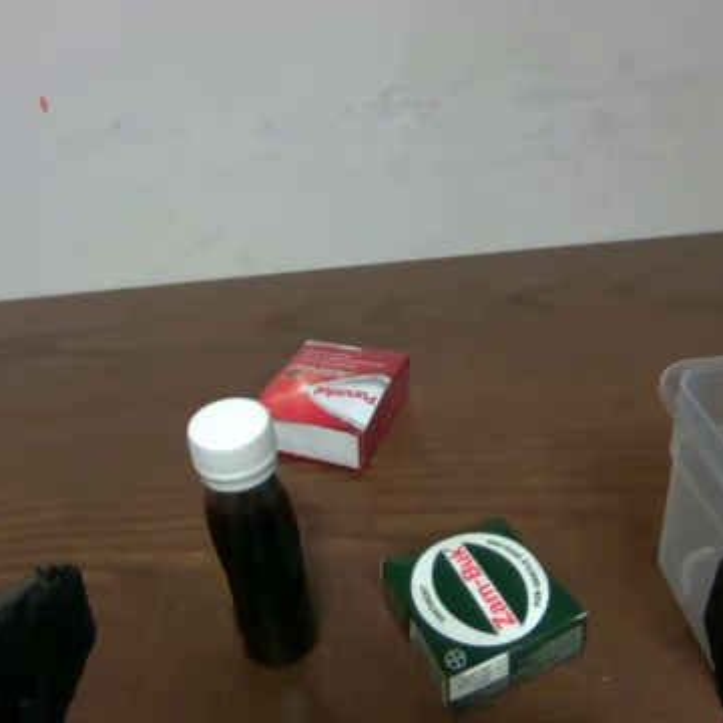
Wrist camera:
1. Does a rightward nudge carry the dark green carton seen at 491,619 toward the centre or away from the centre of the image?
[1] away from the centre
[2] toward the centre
1
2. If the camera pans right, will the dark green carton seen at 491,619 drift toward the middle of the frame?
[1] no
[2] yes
2
